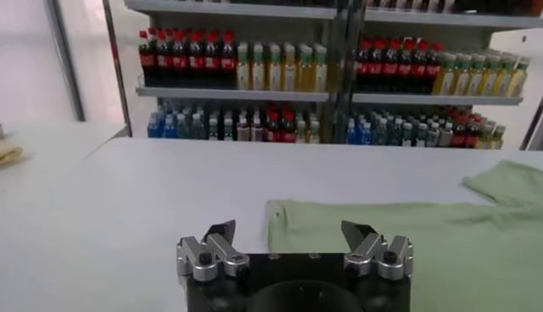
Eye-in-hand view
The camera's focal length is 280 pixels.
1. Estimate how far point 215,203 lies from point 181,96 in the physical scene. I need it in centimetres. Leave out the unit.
102.3
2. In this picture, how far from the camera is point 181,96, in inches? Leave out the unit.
50.3
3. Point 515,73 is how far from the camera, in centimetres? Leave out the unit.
137.1
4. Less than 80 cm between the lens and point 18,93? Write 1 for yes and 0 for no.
0
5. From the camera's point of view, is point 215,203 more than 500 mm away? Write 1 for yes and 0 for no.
0
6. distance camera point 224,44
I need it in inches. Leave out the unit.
48.9
